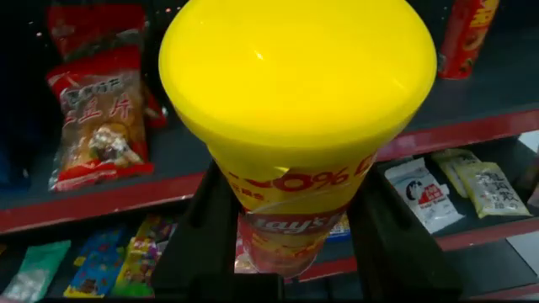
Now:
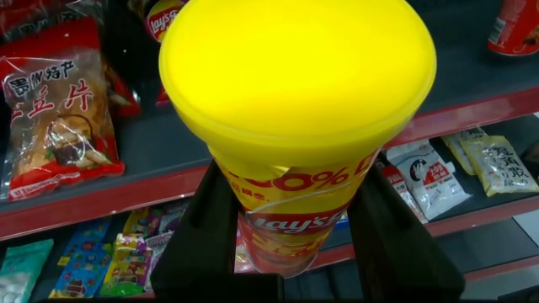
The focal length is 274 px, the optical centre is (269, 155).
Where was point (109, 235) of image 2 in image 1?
[123, 239]
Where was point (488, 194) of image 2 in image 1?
[480, 216]
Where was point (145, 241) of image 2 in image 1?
[156, 245]
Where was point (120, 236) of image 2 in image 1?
[133, 240]
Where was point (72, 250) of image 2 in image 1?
[87, 251]
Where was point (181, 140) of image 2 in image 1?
[203, 147]
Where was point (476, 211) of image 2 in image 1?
[470, 231]
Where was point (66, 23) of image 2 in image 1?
[115, 49]
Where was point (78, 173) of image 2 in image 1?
[115, 171]
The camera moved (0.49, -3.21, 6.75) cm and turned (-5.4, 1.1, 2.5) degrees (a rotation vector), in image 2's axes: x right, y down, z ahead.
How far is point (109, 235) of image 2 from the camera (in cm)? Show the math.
In image 1: (123, 239)
Lens distortion: small
Without the rotation = (123, 239) rotated by (5.4, -1.1, -2.5) degrees = (123, 218)
Disparity in y = 218 - 235 = -17 px
Pixels from centre = 218 - 155 = 63 px
Depth = (focal length × move down - pixels from centre × move ahead) / disparity = (274 × (-3.21) - 63 × 6.75) / (-17) = (-879.54 - 425.25) / (-17) = -1304.79 / (-17) = 76.8 cm
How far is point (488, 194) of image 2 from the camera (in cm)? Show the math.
In image 1: (480, 216)
Lens distortion: small
Without the rotation = (480, 216) rotated by (5.4, -1.1, -2.5) degrees = (471, 180)
Disparity in x = 471 - 488 = -17 px
Pixels from centre = 471 - 269 = 202 px
Depth = (focal length × move right - pixels from centre × move ahead) / disparity = (274 × 0.49 - 202 × 6.75) / (-17) = (134.26 - 1363.5) / (-17) = -1229.24 / (-17) = 72.3 cm
